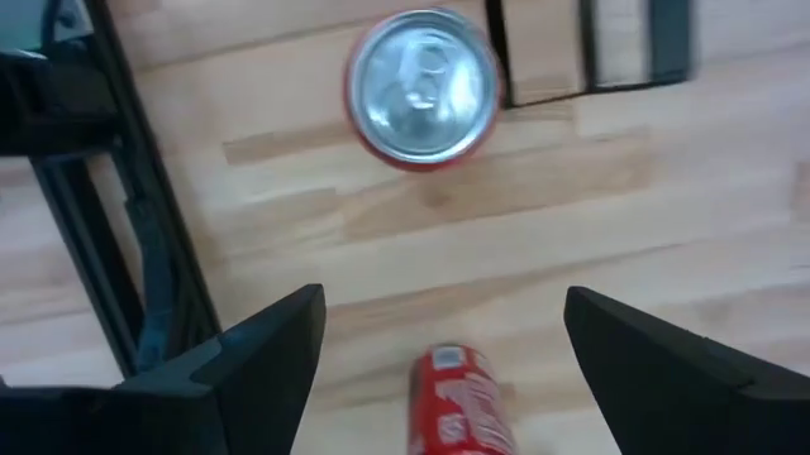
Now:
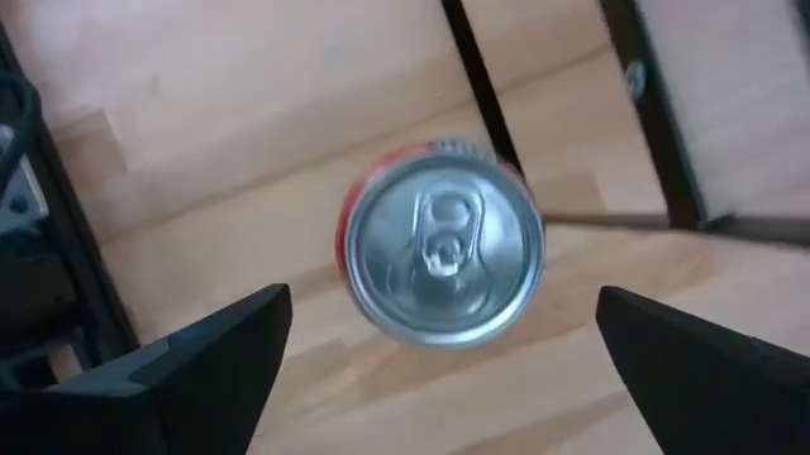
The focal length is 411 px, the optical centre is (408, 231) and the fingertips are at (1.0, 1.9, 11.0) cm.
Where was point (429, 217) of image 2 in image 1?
[416, 64]
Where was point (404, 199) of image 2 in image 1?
[398, 46]
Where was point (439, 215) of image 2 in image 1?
[424, 63]
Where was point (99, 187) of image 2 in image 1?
[134, 20]
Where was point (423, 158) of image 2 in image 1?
[417, 12]
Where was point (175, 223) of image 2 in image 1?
[201, 63]
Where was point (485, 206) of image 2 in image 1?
[456, 62]
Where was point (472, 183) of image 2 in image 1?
[450, 42]
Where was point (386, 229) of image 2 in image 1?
[384, 69]
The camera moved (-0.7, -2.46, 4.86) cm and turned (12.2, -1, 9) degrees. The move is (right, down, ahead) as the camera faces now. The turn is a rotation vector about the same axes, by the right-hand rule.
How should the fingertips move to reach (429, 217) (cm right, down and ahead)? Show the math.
Match in image 1: (416, 64)
Lens distortion: small
Without the rotation = (416, 64) rotated by (-12.2, 1, -9) degrees = (404, 159)
Disparity in y = 159 − 217 = -58 px
Pixels from centre = 159 − 231 = -72 px
Depth = (focal length × move down − pixels from centre × move ahead) / disparity = (411 × (-2.46) − (-72) × 4.86) / (-58) = (-1011.06 − (-349.92)) / (-58) = -661.14 / (-58) = 11.4 cm
Right of the camera = (x − centre x) × depth / focal length = (429 − 408) × 11.4 / 411 = 0.6 cm
Down from the camera = (y − centre y) × depth / focal length = (217 − 231) × 11.4 / 411 = -0.4 cm
Offset = (right, down, depth) − fingertips = (0.6, -0.4, 11.4) − (1.0, 1.9, 11.0) = (-0.4, -2.3, 0.4) cm
Between the fingers? no
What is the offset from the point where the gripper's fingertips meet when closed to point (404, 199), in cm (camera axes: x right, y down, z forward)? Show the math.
Match in image 1: (398, 46)
Lens distortion: small
Without the rotation = (398, 46) rotated by (-12.2, 1, -9) degrees = (385, 146)
Disparity in y = 146 − 199 = -53 px
Pixels from centre = 146 − 231 = -85 px
Depth = (focal length × move down − pixels from centre × move ahead) / disparity = (411 × (-2.46) − (-85) × 4.86) / (-53) = (-1011.06 − (-413.1)) / (-53) = -597.96 / (-53) = 11.3 cm
Right of the camera = (x − centre x) × depth / focal length = (404 − 408) × 11.3 / 411 = -0.1 cm
Down from the camera = (y − centre y) × depth / focal length = (199 − 231) × 11.3 / 411 = -0.9 cm
Offset = (right, down, depth) − fingertips = (-0.1, -0.9, 11.3) − (1.0, 1.9, 11.0) = (-1.1, -2.8, 0.3) cm
Between the fingers? no
